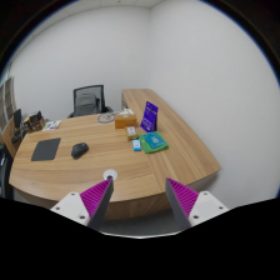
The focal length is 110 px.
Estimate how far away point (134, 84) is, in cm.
185.2
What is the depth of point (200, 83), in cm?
69.3
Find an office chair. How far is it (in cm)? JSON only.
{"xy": [87, 99], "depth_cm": 114.9}
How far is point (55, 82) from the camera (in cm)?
131.8
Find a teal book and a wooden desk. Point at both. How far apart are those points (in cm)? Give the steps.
Teal book: at (155, 144), depth ≈ 63.0 cm
Wooden desk: at (131, 177), depth ≈ 49.5 cm
Offset in the image plane ≈ 19.6 cm
Depth offset = 63.0 − 49.5 = 13.5 cm
Straight-line distance = √(offset in the image plane² + depth offset²) = √(19.6² + 13.5²) = 23.8 cm
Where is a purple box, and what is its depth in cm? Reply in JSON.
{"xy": [150, 116], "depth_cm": 70.5}
